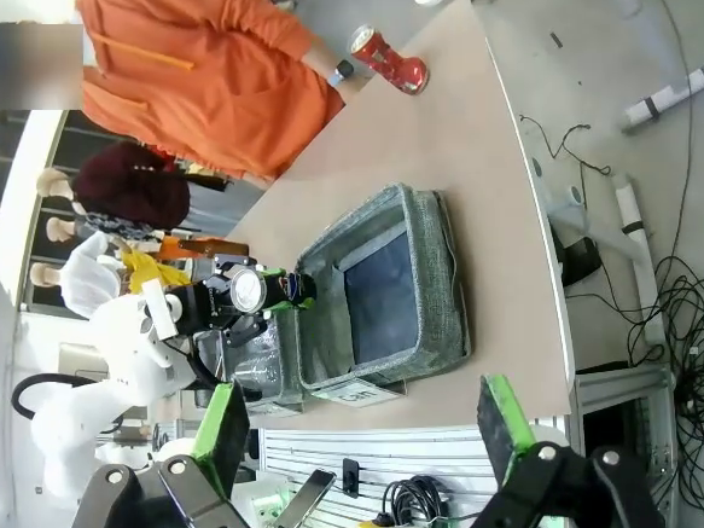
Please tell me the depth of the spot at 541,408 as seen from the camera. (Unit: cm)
40.1 centimetres
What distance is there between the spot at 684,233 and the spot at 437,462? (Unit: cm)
93.1 centimetres
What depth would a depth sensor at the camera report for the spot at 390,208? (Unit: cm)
57.2 centimetres
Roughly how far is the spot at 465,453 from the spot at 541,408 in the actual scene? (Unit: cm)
28.1 centimetres
